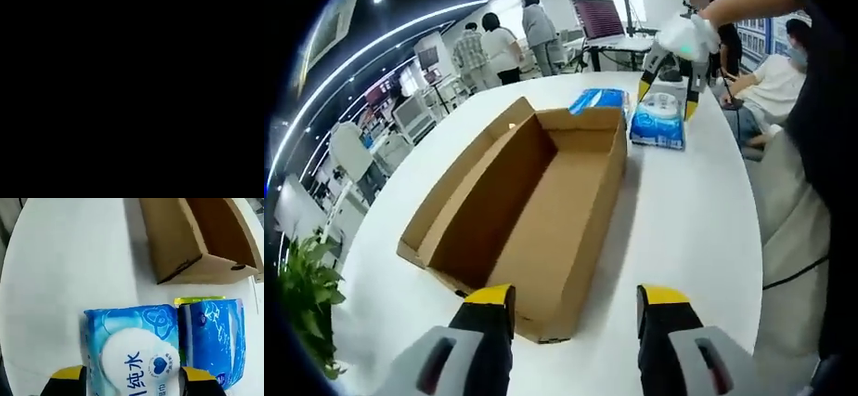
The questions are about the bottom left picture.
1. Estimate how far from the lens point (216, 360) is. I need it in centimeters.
about 13.1cm
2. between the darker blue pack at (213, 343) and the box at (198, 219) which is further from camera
the box
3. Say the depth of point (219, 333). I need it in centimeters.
about 13.9cm
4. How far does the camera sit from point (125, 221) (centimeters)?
about 20.2cm
